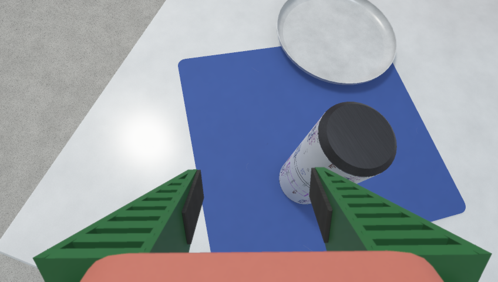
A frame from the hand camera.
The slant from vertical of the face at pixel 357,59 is 90 deg.
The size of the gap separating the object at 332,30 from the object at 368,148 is 4.1 in.
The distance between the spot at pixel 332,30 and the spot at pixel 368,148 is 10.6 in.
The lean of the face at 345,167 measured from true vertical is 45 deg.
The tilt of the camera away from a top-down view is 22 deg.
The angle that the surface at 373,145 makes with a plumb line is 90 deg.
